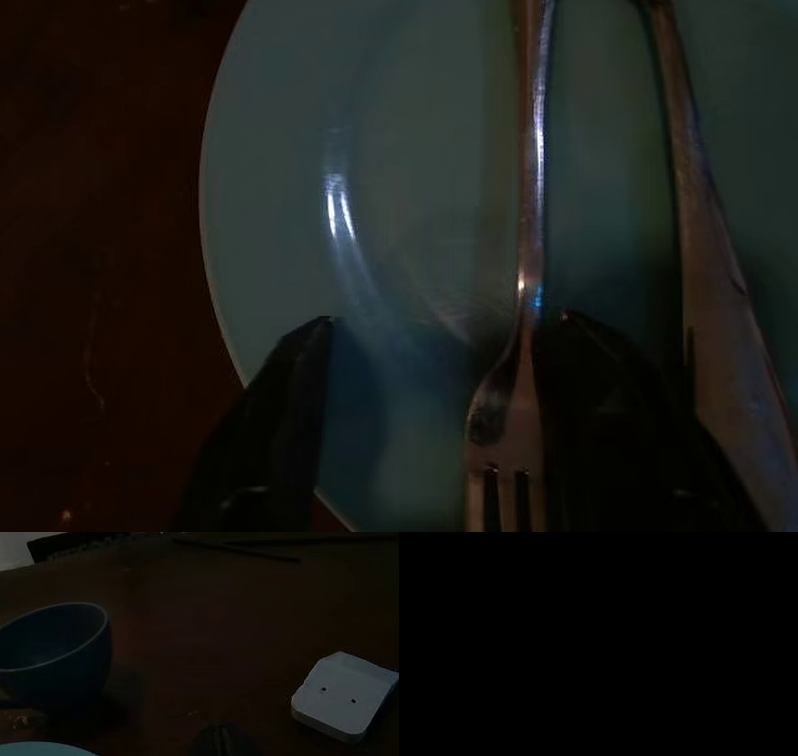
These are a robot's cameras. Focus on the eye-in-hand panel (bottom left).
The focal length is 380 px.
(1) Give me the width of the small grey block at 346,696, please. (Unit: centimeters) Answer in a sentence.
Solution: Side to side, the width of the small grey block at 346,696 is about 4.9 cm.
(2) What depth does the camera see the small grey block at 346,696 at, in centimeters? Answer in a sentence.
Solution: The camera is separated from the small grey block at 346,696 by 23.4 cm.
